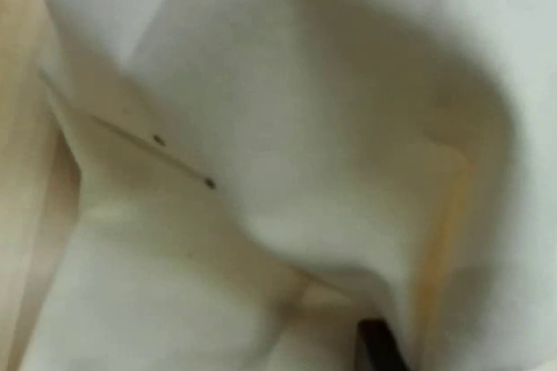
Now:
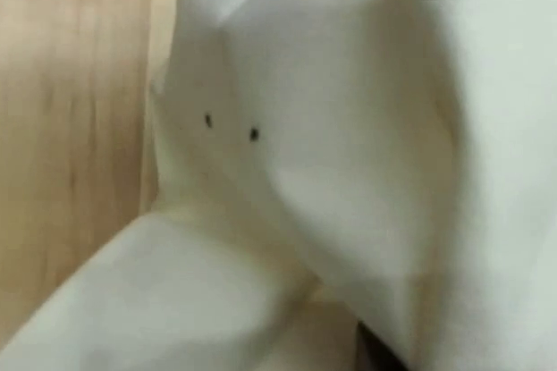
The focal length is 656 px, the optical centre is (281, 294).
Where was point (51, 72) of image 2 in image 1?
out of view
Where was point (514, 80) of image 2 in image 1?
out of view
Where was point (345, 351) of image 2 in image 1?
moved
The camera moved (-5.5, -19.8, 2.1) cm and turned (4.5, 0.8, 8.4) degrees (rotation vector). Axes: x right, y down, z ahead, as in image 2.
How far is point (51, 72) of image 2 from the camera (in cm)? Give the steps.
Same point in image 1: out of view, so can't triangulate
Depth by eye ≈ 24.9 cm
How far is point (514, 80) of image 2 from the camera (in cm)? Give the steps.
Same point in image 1: out of view, so can't triangulate
Depth by eye ≈ 13.8 cm
